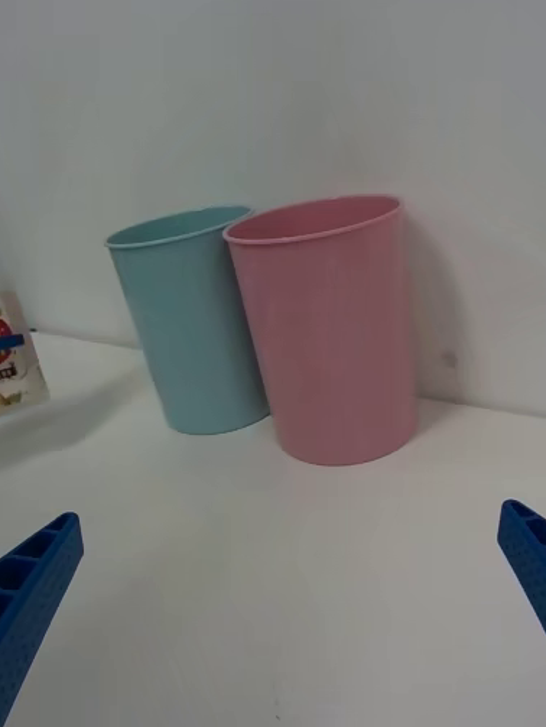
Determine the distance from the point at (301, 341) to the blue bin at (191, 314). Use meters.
0.139m

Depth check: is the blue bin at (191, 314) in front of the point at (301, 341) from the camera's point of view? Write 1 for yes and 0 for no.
0

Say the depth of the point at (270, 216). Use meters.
0.585m

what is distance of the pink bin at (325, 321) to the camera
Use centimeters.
47.2cm

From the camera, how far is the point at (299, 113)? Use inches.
22.3in

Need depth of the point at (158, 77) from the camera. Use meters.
0.656m

